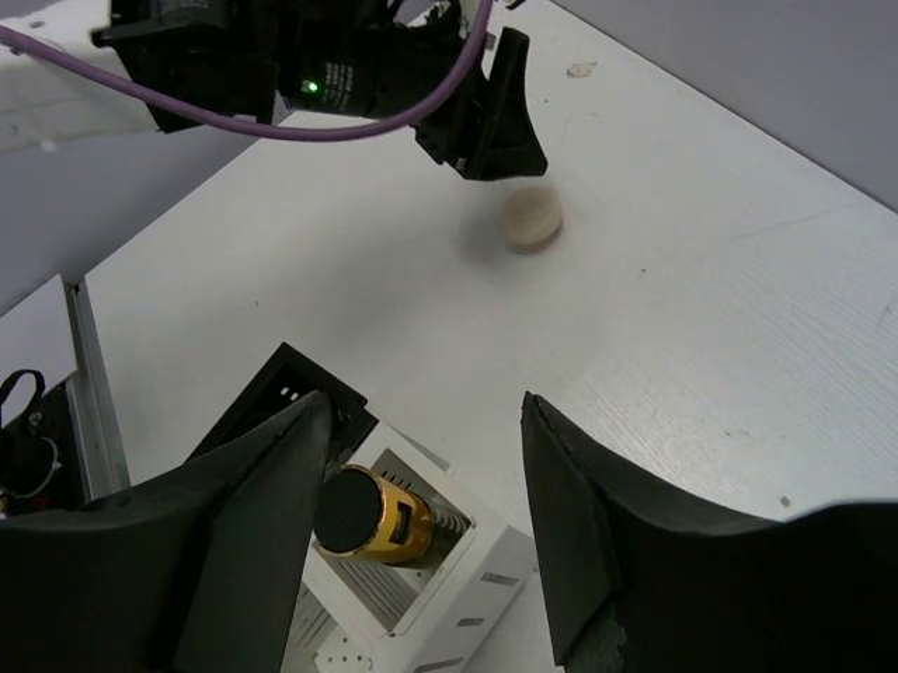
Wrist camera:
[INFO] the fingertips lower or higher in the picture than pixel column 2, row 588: higher
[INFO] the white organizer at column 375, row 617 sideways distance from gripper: 1.4 inches to the left
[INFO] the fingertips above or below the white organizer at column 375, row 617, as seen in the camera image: above
